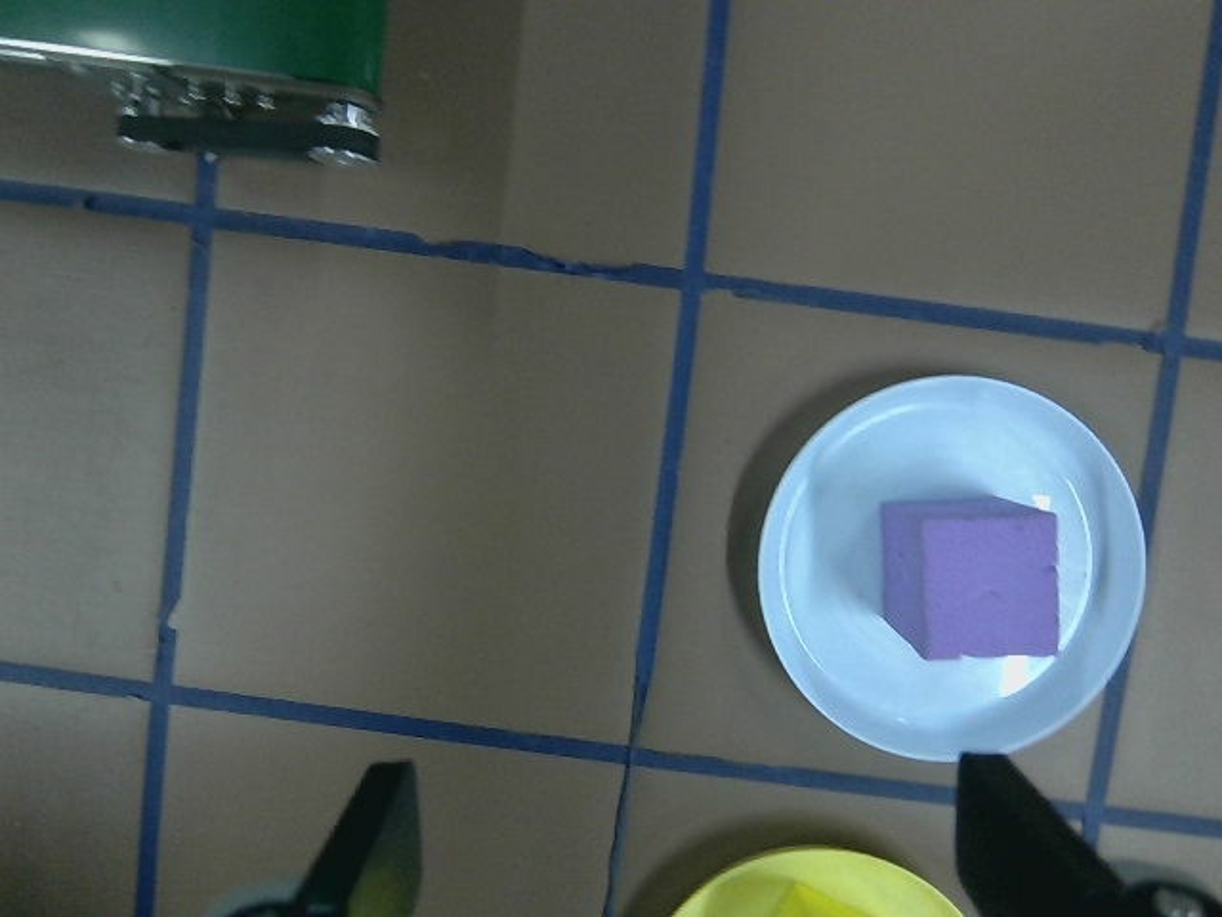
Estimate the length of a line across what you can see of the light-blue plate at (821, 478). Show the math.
Physical size: about 19.5 cm
Edges: (758, 599), (1143, 535)
Size in pixels = sqrt((1143 - 758)^2 + (599 - 535)^2) = 390 px
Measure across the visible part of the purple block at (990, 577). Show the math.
Physical size: about 8.0 cm
Edges: (883, 581), (1059, 575)
Size in pixels = sqrt((1059 - 883)^2 + (581 - 575)^2) = 176 px
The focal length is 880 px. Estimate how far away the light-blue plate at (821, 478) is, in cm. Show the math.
Distance = focal length * physical size / size in pixels = 880 * 19.5 / 390 = 44.0 cm
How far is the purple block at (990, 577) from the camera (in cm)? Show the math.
Distance = focal length * physical size / size in pixels = 880 * 8.0 / 176 = 40.0 cm
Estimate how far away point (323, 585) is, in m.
0.458
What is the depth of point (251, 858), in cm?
47.0
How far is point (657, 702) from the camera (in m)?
0.458
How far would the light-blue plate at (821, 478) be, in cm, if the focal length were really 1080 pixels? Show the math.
Distance = focal length * physical size / size in pixels = 1080 * 19.5 / 390 = 54.0 cm
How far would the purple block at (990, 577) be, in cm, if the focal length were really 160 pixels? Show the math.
Distance = focal length * physical size / size in pixels = 160 * 8.0 / 176 = 7.3 cm
